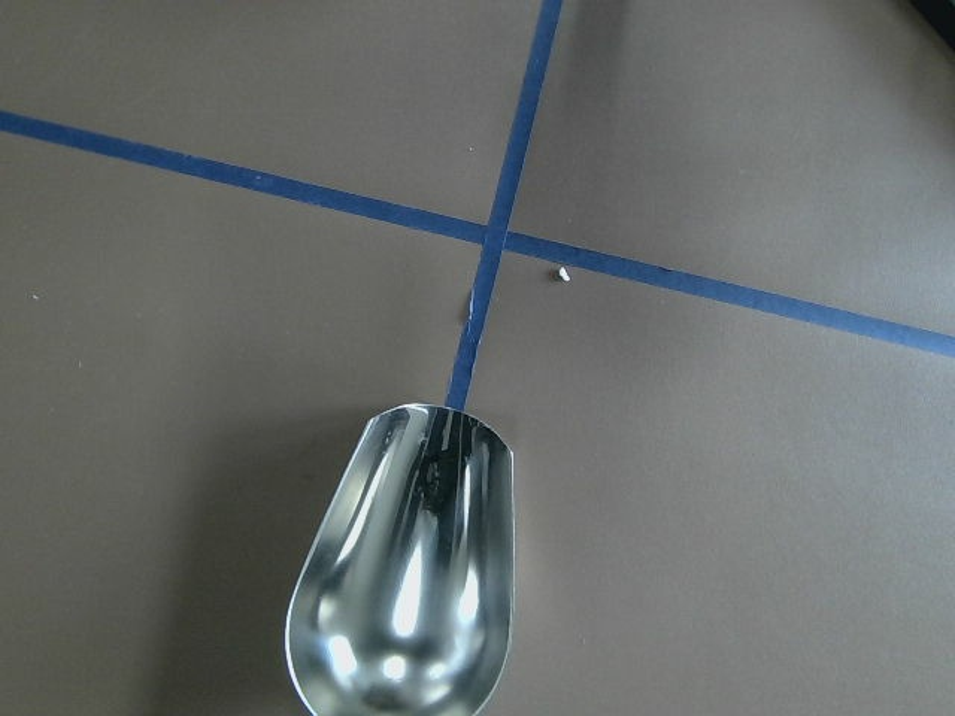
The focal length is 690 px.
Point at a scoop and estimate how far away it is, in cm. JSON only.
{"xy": [403, 600], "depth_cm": 31.4}
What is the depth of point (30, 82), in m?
0.35
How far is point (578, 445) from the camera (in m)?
0.34
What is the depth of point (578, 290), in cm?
34.7
